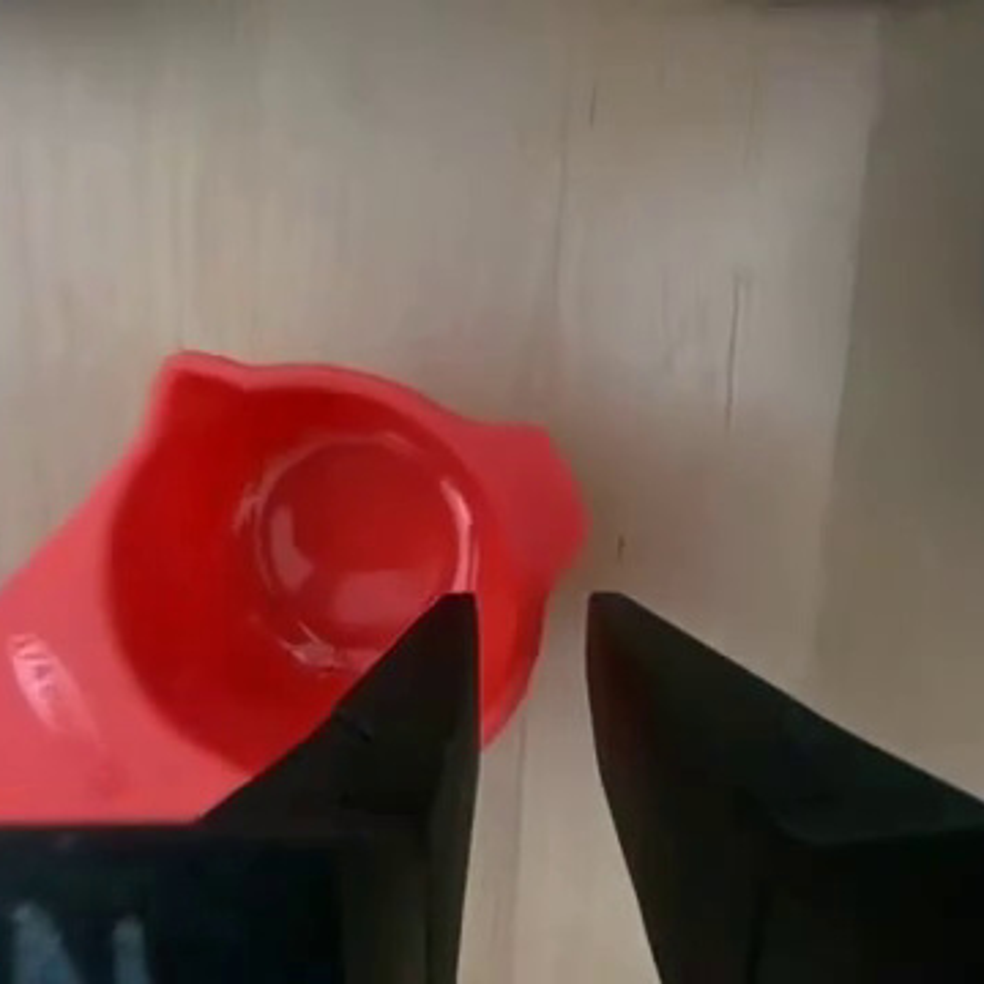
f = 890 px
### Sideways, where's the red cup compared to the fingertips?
1.3 inches left.

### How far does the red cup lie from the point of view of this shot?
5.2 inches.

